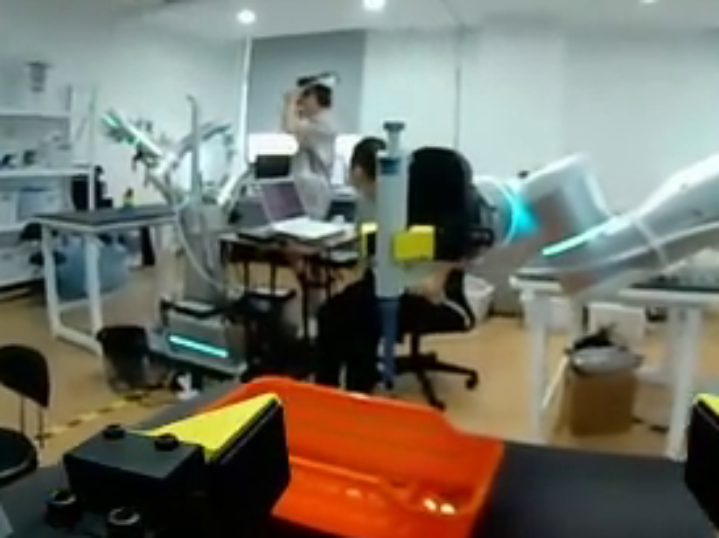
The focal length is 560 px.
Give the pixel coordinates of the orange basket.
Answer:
(373,468)

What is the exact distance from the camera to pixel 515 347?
10.720 ft

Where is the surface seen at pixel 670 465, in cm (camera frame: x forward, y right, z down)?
(56.4, 35.5, 25.0)

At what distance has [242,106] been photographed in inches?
249.67

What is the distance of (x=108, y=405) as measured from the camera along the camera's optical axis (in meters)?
2.39

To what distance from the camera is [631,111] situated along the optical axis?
4.57 meters

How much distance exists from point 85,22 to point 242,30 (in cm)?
186.1

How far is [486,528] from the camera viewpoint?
1.643 ft

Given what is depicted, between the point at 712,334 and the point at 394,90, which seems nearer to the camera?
the point at 712,334

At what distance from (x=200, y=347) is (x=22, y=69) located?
10.403 ft

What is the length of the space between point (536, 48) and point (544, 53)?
92 mm

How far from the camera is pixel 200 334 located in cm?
274.2

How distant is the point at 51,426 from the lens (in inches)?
82.53

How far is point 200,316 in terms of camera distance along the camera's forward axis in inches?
108.22

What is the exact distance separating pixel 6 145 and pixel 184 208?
244.2 centimetres

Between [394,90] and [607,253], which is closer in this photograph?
[607,253]

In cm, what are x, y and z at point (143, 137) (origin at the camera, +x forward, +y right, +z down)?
(276.2, -117.8, -64.9)

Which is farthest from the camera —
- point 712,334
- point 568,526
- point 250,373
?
point 712,334
